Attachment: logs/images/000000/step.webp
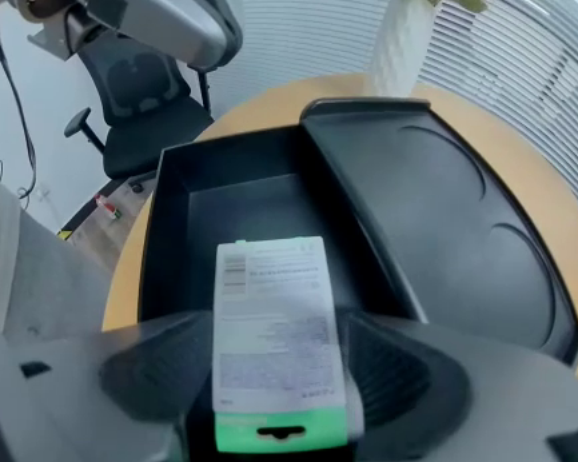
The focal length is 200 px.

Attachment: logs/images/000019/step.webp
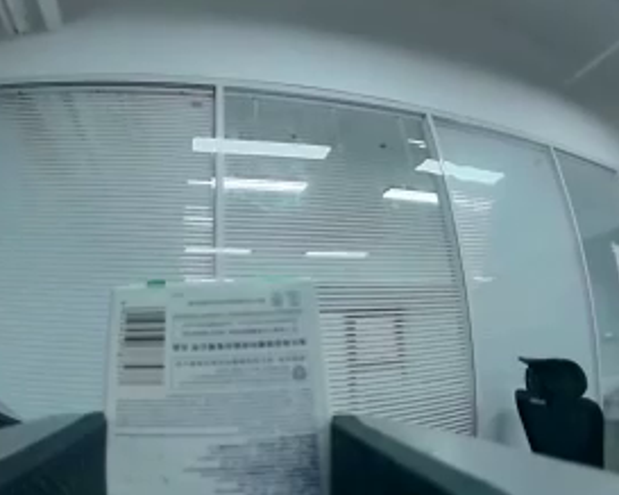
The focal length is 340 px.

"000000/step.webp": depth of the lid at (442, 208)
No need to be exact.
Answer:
11 centimeters
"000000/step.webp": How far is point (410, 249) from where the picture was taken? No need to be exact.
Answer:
10 centimeters
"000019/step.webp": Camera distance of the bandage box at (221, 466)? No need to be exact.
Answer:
9 centimeters
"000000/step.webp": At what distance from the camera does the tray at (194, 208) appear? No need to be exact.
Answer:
17 centimeters
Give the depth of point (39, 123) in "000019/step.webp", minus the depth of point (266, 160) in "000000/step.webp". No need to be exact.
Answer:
91 centimeters
